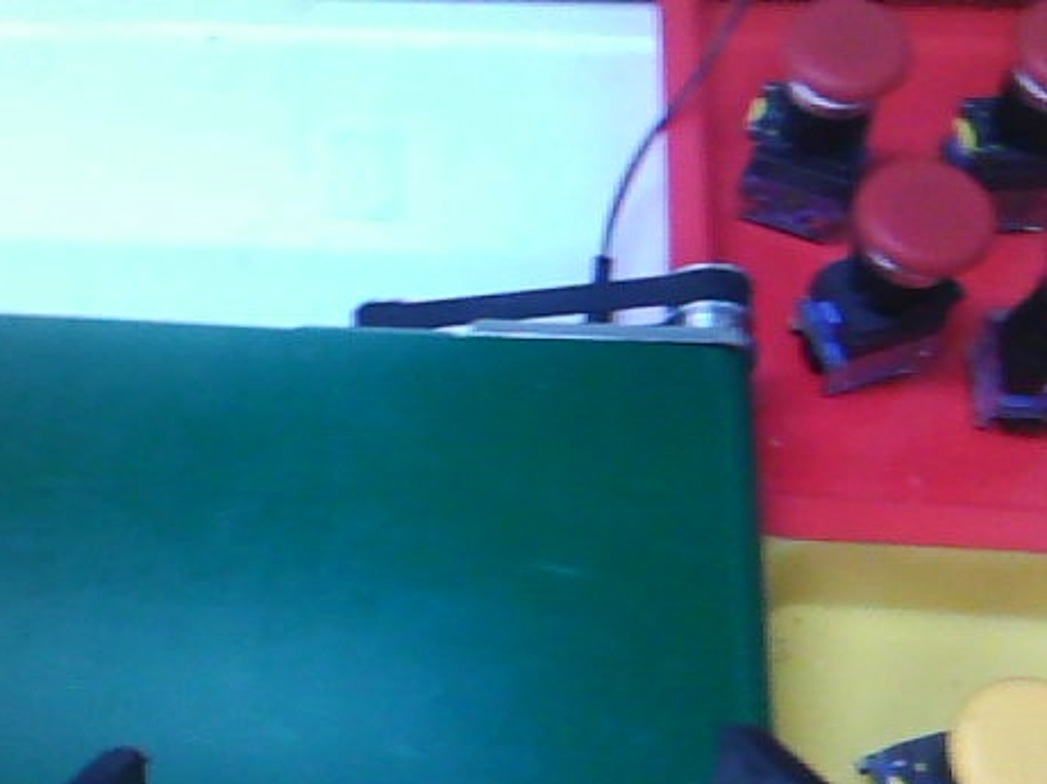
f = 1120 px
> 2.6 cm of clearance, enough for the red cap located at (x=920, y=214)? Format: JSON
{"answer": false}
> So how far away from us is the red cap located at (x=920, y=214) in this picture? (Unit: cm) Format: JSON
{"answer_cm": 31.7}
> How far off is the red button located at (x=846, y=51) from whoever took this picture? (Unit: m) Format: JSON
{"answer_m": 0.338}
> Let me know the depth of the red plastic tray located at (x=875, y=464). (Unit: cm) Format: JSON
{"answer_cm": 37.1}
